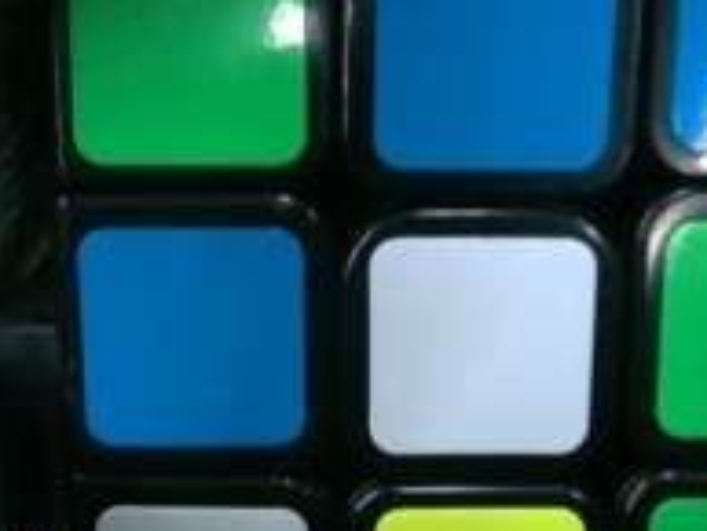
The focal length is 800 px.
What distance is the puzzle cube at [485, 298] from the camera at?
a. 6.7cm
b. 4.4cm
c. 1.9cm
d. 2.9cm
a. 6.7cm

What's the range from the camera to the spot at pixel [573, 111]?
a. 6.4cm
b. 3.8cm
a. 6.4cm

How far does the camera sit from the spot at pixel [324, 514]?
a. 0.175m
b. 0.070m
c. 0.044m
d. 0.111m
b. 0.070m

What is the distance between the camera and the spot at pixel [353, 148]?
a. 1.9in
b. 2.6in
b. 2.6in

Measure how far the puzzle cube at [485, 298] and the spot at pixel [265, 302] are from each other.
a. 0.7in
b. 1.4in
a. 0.7in

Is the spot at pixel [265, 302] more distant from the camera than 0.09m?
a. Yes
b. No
b. No

